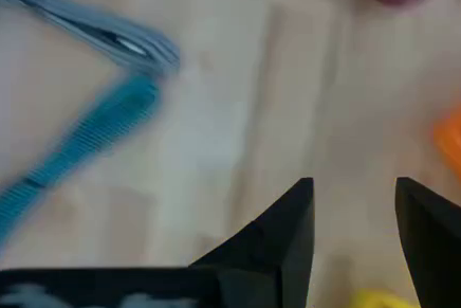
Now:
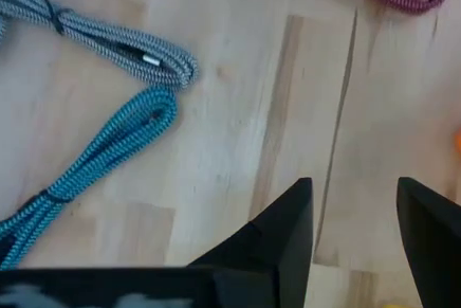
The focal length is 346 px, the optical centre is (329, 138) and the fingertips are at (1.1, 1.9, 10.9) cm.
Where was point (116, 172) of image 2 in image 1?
[98, 158]
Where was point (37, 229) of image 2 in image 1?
[19, 215]
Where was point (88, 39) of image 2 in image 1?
[71, 25]
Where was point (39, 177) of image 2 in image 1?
[18, 163]
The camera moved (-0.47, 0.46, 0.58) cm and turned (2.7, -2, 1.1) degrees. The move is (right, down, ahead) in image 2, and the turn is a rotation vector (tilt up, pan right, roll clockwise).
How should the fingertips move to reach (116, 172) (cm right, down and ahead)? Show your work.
In image 1: (98, 158)
Lens distortion: small
With the camera's turn undone = (98, 158) rotated by (-2.7, 2, -1.1) degrees = (115, 178)
Shift in y = 178 - 172 = 6 px, too small to triangulate
Depth by eye ≈ 20.7 cm
Right of the camera ≈ -12.9 cm
Down from the camera ≈ 2.0 cm
Offset = (right, down, depth) - fingertips = (-12.9, 2.0, 20.7) - (1.1, 1.9, 10.9) = (-14.0, 0.1, 9.8) cm
Would closing now pinch that exact spot? no
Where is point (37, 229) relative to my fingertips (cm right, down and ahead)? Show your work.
In image 1: (19, 215)
Lens distortion: small
With the camera's turn undone = (19, 215) rotated by (-2.7, 2, -1.1) degrees = (38, 235)
Shift in y = 235 - 229 = 6 px, too small to triangulate
Depth by eye ≈ 19.3 cm
Right of the camera ≈ -16.5 cm
Down from the camera ≈ 5.1 cm
Offset = (right, down, depth) - fingertips = (-16.5, 5.1, 19.3) - (1.1, 1.9, 10.9) = (-17.6, 3.2, 8.4) cm
Would closing now pinch that exact spot? no
